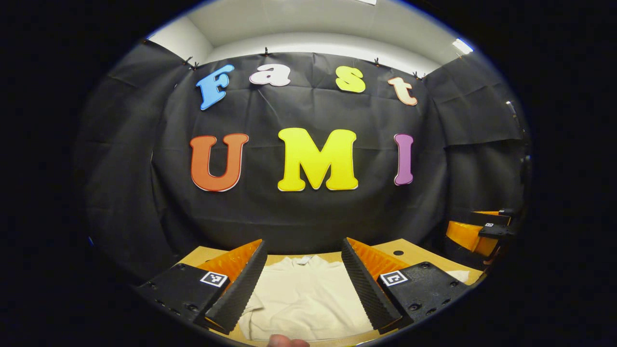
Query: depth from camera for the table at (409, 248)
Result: About 0.565m.
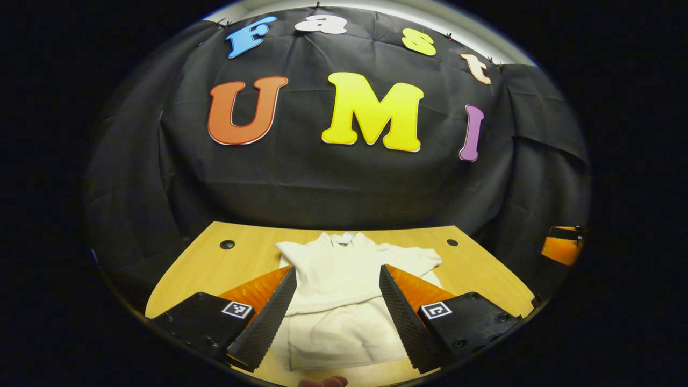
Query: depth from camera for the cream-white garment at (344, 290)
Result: About 0.340m.
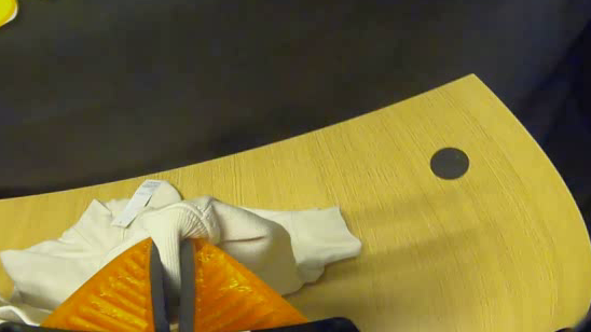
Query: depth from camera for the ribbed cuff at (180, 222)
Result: About 0.143m.
